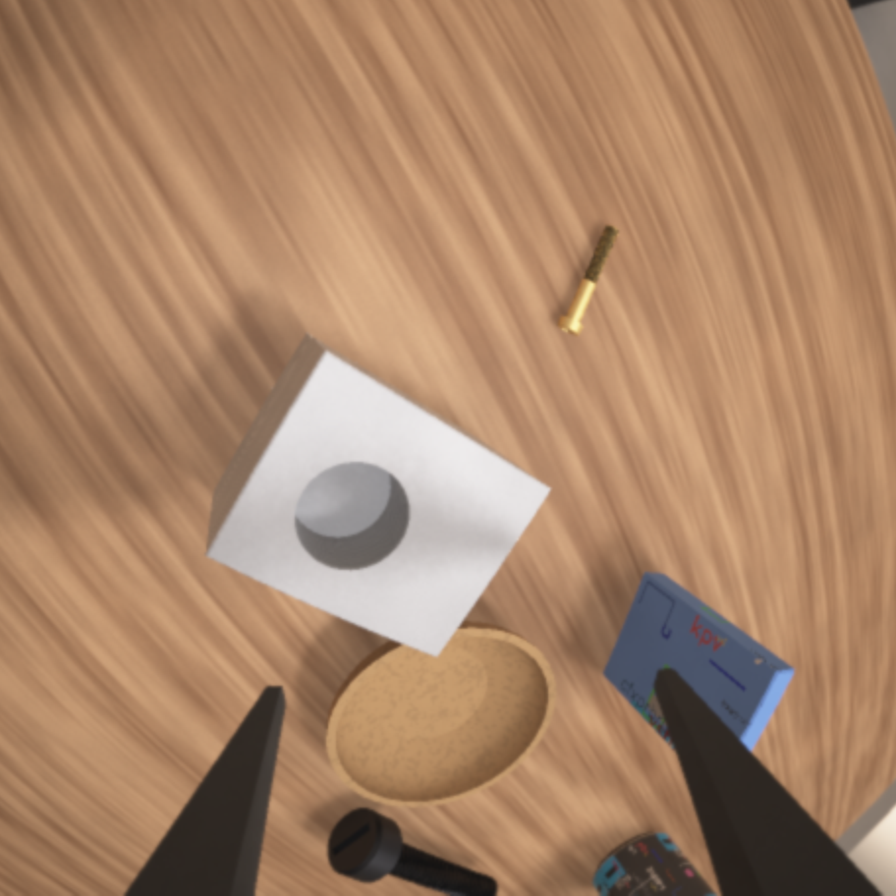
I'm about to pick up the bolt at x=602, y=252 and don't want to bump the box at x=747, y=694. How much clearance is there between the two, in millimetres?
About 99 millimetres.

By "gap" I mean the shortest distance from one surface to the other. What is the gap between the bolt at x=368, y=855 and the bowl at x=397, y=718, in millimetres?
About 16 millimetres.

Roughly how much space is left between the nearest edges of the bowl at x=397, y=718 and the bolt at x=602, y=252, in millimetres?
About 95 millimetres.

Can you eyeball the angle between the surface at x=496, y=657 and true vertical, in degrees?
About 55 deg.

